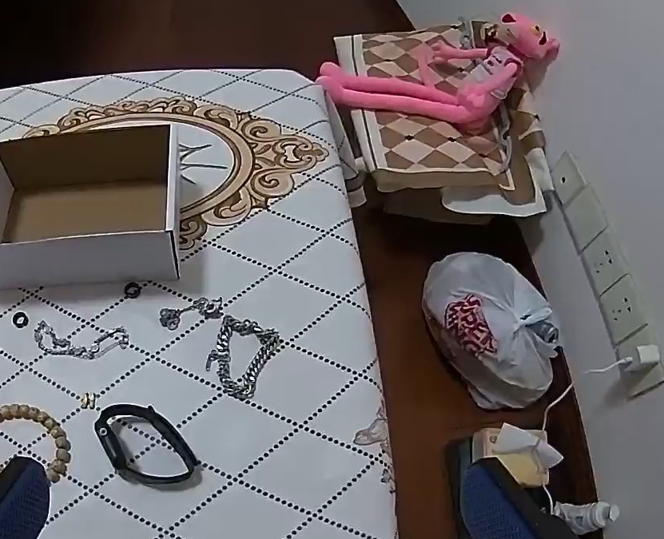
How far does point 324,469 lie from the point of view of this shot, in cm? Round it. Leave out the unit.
34
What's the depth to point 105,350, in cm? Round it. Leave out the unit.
35
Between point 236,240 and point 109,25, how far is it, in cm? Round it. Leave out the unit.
132
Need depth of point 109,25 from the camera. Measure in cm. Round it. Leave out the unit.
132
